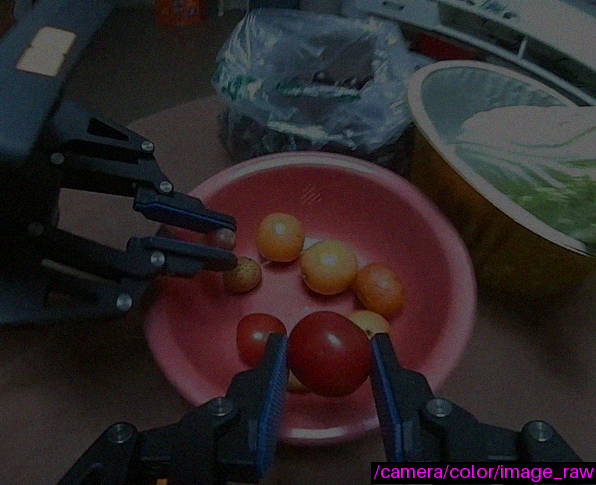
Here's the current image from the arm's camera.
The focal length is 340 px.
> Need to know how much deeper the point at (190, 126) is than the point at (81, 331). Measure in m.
0.169m
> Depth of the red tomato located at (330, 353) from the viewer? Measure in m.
0.104m
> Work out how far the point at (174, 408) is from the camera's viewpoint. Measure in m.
0.194m
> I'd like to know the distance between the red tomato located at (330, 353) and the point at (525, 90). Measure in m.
0.373m
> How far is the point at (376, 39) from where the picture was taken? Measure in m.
0.343m
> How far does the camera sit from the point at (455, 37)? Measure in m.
1.480m
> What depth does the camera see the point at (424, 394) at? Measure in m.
0.081m
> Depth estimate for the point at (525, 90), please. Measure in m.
0.295m
